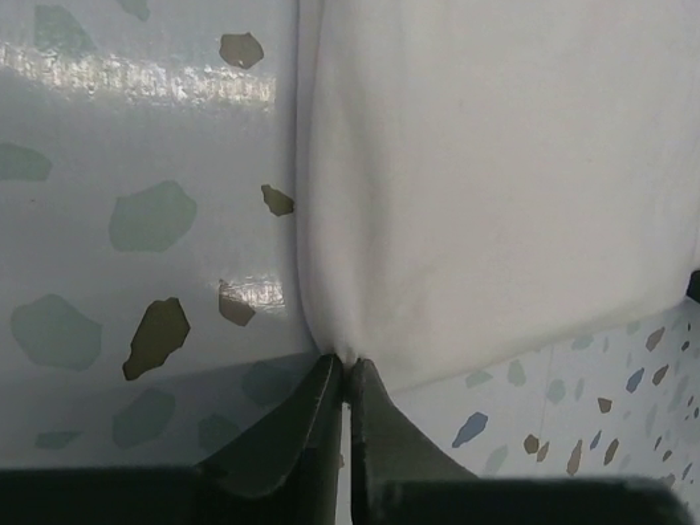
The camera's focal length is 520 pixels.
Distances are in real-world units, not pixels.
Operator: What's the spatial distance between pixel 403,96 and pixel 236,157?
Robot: My estimate is 4.5 centimetres.
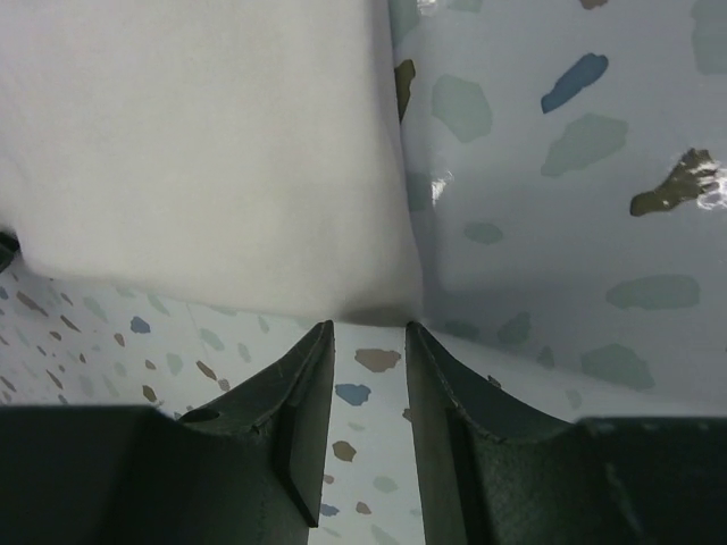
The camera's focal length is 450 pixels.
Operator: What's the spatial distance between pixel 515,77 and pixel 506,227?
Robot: My estimate is 3.9 centimetres.
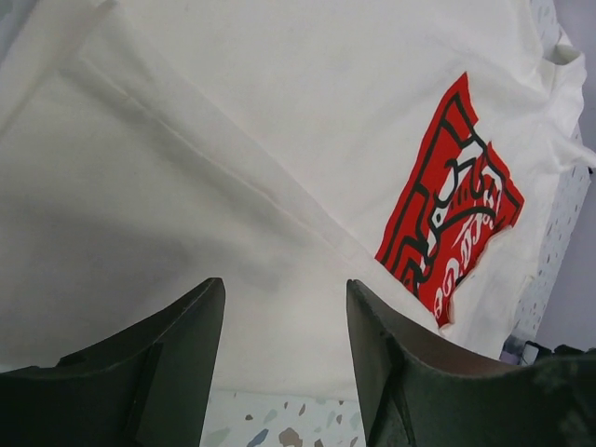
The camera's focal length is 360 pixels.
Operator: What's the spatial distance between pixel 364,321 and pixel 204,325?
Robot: My estimate is 5.0 centimetres.
